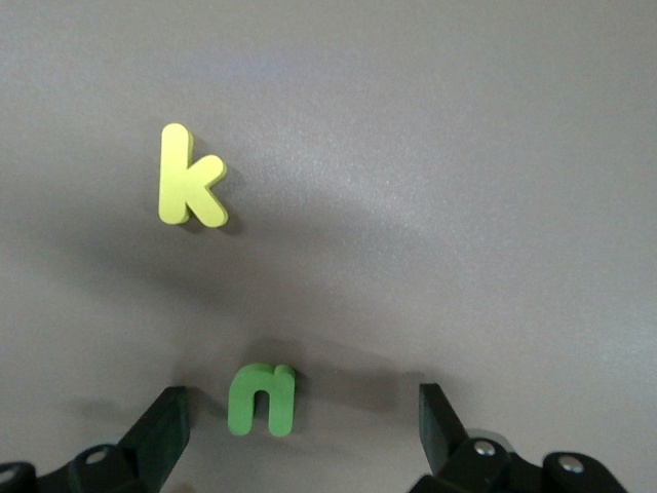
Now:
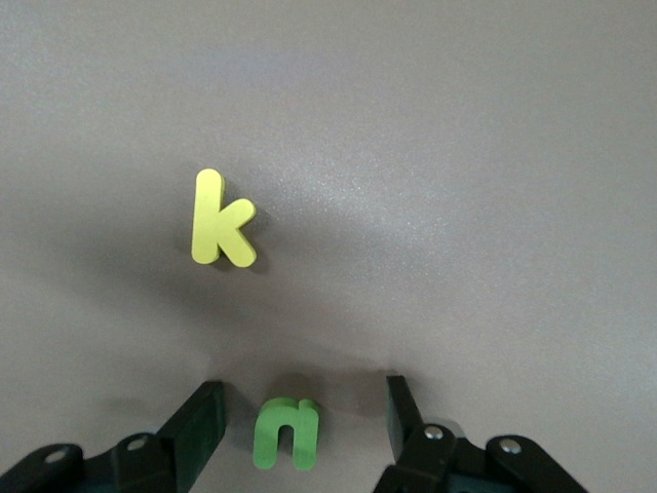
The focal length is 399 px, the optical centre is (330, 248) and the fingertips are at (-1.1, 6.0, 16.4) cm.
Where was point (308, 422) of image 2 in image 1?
[284, 388]
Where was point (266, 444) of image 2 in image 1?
[241, 409]
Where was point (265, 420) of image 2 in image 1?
[239, 385]
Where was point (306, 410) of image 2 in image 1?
[282, 375]
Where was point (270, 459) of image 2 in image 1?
[245, 425]
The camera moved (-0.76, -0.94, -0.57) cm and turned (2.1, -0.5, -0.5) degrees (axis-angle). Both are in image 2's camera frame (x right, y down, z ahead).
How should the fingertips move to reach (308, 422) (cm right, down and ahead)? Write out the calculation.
In image 1: (284, 388)
Lens distortion: small
With the camera's turn undone = (284, 388) rotated by (-2.1, 0.5, 0.5) degrees = (286, 404)
Shift in x = 286 - 308 = -22 px
Pixels from centre = 286 - 330 = -44 px
Depth = (focal length * move right - pixels from centre * move ahead) / shift = (399 * (-0.76) - (-44) * (-0.57)) / (-22) = (-303.24 - 25.08) / (-22) = -328.32 / (-22) = 14.9 cm
Right of the camera = (x - centre x) * depth / focal length = (308 - 330) * 14.9 / 399 = -0.8 cm
Down from the camera = (y - centre y) * depth / focal length = (422 - 248) * 14.9 / 399 = 6.5 cm
Offset = (right, down, depth) - fingertips = (-0.8, 6.5, 14.9) - (-1.1, 6.0, 16.4) = (0.3, 0.5, -1.5) cm
Between the fingers? yes
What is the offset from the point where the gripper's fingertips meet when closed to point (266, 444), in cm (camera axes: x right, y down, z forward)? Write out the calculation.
In image 1: (241, 409)
Lens distortion: small
With the camera's turn undone = (241, 409) rotated by (-2.1, 0.5, 0.5) degrees = (242, 425)
Shift in x = 242 - 266 = -24 px
Pixels from centre = 242 - 330 = -88 px
Depth = (focal length * move right - pixels from centre * move ahead) / shift = (399 * (-0.76) - (-88) * (-0.57)) / (-24) = (-303.24 - 50.16) / (-24) = -353.4 / (-24) = 14.7 cm
Right of the camera = (x - centre x) * depth / focal length = (266 - 330) * 14.7 / 399 = -2.4 cm
Down from the camera = (y - centre y) * depth / focal length = (444 - 248) * 14.7 / 399 = 7.2 cm
Offset = (right, down, depth) - fingertips = (-2.4, 7.2, 14.7) - (-1.1, 6.0, 16.4) = (-1.3, 1.2, -1.7) cm
Between the fingers? maybe
